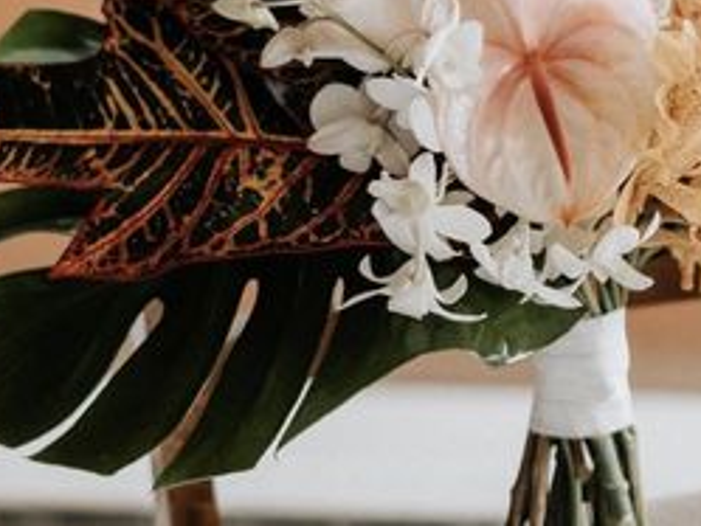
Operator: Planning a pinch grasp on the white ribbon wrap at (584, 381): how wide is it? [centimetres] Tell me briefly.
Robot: The white ribbon wrap at (584, 381) is roughly 4.8 cm across.
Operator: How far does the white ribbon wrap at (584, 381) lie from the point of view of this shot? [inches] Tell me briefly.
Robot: The distance between the lens and the white ribbon wrap at (584, 381) is 64.2 in.
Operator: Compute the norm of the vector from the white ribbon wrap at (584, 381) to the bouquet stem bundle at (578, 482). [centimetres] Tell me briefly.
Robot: Straight-line distance, the white ribbon wrap at (584, 381) to the bouquet stem bundle at (578, 482): 5.1 cm.
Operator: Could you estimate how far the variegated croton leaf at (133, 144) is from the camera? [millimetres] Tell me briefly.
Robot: The range from the camera to the variegated croton leaf at (133, 144) is 1548 mm.
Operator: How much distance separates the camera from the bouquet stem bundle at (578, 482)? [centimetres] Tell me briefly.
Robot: From the viewpoint of this photo, the bouquet stem bundle at (578, 482) is 164.2 cm away.
